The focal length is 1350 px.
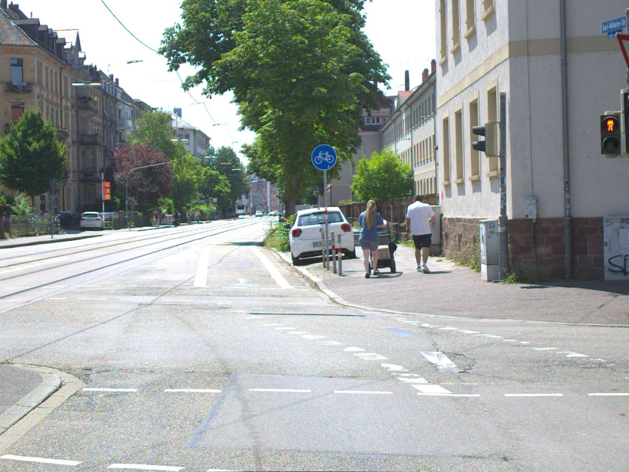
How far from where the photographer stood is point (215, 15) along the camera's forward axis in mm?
59703

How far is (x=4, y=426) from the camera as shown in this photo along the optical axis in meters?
9.33

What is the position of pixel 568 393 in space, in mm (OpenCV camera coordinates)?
(2130, 1315, 11339)

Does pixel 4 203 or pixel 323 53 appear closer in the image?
pixel 323 53

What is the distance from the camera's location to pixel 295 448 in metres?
8.70

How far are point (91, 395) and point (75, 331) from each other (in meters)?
5.59

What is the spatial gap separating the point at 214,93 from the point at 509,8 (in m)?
42.6

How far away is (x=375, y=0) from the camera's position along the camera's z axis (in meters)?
63.6

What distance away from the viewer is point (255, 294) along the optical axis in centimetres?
2418

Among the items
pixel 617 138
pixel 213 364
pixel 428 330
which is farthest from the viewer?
pixel 617 138

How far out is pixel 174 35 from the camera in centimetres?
6144

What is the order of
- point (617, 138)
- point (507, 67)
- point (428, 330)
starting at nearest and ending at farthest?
point (428, 330), point (617, 138), point (507, 67)

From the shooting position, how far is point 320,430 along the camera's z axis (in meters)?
9.43

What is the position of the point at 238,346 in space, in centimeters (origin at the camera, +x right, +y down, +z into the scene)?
(-83, 120, 1463)

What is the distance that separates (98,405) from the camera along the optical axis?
10561mm

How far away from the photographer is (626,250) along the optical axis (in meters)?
22.4

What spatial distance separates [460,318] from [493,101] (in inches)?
325

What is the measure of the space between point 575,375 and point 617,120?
11.1 m

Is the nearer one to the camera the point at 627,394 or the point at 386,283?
the point at 627,394

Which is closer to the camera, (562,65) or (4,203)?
(562,65)

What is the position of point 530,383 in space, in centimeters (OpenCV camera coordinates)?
(193, 131, 1211)

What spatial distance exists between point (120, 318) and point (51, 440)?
9.82 m

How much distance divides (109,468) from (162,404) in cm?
250
